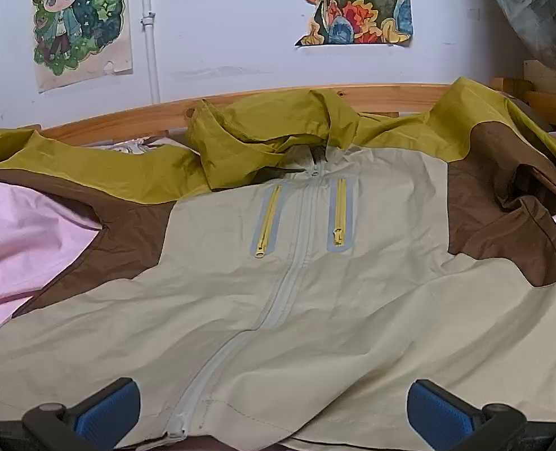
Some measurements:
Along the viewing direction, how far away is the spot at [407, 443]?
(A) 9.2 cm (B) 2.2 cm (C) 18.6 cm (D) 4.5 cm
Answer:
(C) 18.6 cm
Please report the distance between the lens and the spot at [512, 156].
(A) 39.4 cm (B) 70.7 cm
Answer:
(A) 39.4 cm
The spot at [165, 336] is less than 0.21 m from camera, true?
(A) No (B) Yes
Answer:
(A) No
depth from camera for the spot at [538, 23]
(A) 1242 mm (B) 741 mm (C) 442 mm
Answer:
(C) 442 mm
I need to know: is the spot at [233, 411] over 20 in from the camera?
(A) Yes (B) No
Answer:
(B) No
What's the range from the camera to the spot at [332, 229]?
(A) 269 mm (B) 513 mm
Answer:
(B) 513 mm
